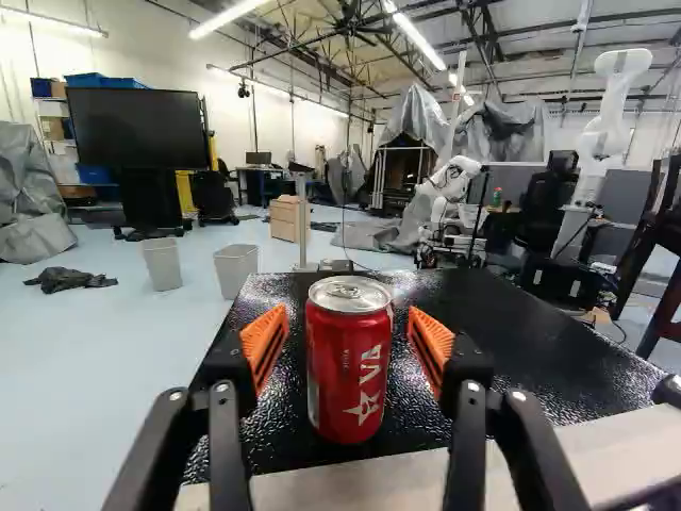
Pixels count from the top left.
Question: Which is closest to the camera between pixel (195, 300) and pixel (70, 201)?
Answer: pixel (195, 300)

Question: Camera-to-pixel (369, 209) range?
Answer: approximately 6.34m

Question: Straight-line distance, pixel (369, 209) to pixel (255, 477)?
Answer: approximately 6.39m

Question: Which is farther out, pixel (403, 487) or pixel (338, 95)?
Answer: pixel (338, 95)

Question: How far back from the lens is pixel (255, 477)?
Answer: approximately 0.16m

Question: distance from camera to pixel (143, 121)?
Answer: approximately 2.90m

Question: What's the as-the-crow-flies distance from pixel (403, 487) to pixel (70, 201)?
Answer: approximately 6.24m

